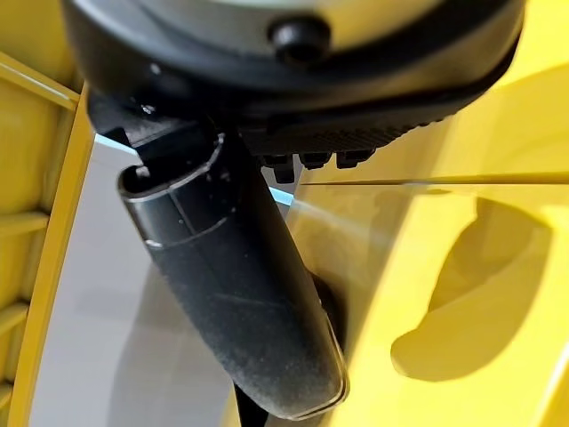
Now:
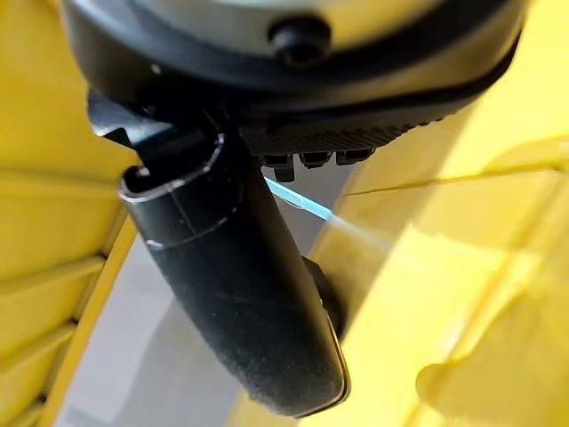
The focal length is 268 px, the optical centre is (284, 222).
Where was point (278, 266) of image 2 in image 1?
on the gripper
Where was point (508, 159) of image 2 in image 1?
[532, 165]
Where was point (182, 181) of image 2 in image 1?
on the gripper
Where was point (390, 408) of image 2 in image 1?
out of view
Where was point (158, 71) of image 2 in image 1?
on the gripper
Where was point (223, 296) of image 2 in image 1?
on the gripper
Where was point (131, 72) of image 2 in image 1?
on the gripper
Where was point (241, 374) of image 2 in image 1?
on the gripper
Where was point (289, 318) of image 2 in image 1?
on the gripper
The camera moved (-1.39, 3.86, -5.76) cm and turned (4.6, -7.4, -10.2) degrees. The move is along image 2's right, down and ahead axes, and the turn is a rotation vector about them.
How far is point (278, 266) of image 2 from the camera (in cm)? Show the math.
Same point in image 1: it moves with the camera, so can't triangulate
Estimated depth ≈ 6.7 cm
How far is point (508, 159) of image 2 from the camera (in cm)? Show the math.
Same point in image 1: (532, 165)
Lens distortion: small
Without the rotation = (532, 165) rotated by (-4.6, 7.4, 10.2) degrees = (608, 234)
Disparity in x = 608 - 508 = 100 px
Pixels from centre = 608 - 284 = 324 px
Depth = (focal length · move right - pixels from centre · move ahead) / disparity = (268 · (-1.39) - 324 · (-5.76)) / 100 = (-372.52 - (-1866.24)) / 100 = 1493.72 / 100 = 14.9 cm
